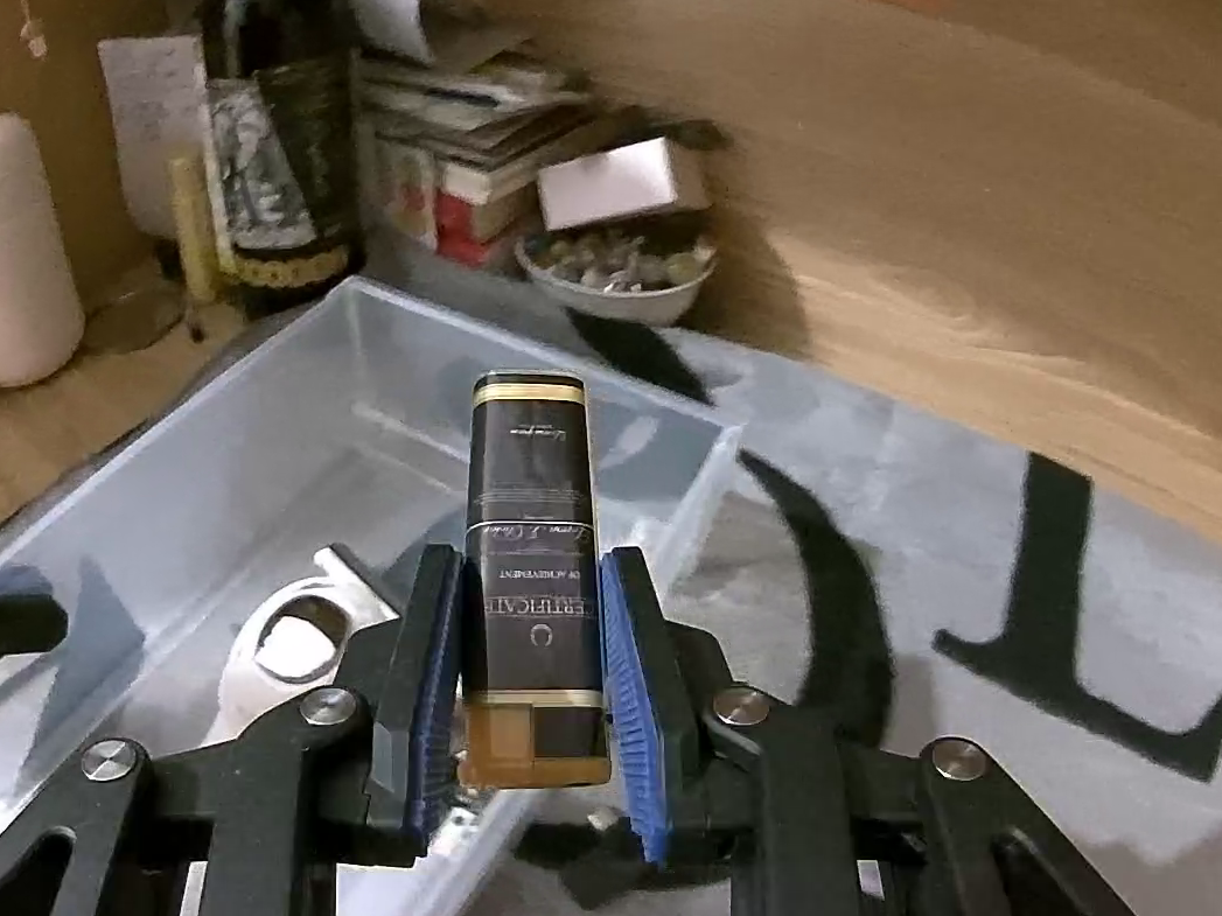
How far does the black-and-gold flat case located at <530, 510> sit from the grey mat located at <1068, 557>?
294 millimetres
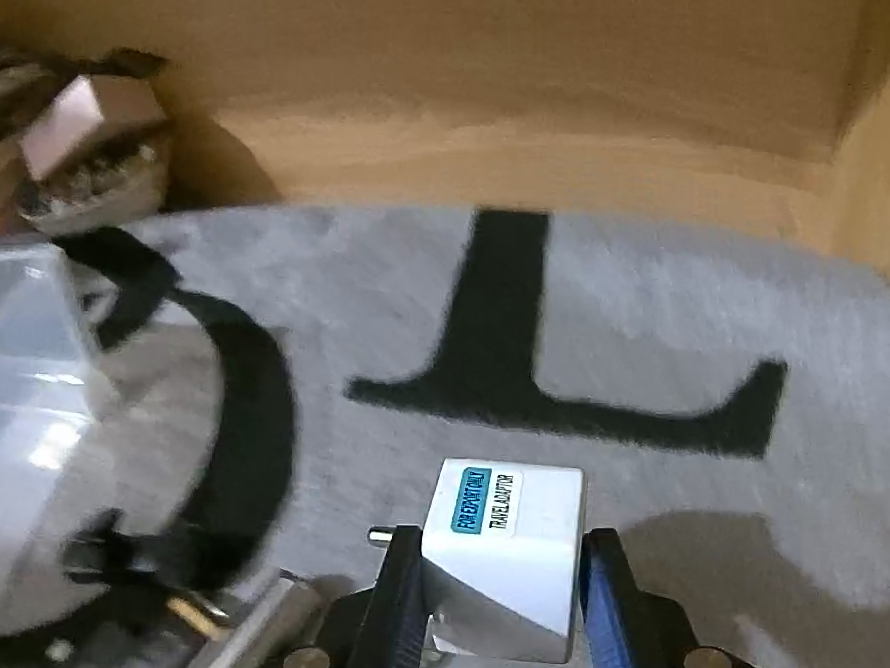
How far does the metal tube located at <257, 626> sit from the white travel adaptor located at <507, 546>?
92 millimetres
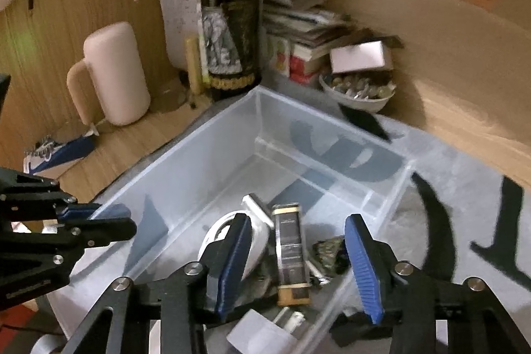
How far does the wine bottle located at <228, 12> sit from the dark patterned clip located at <330, 253>?
261 millimetres
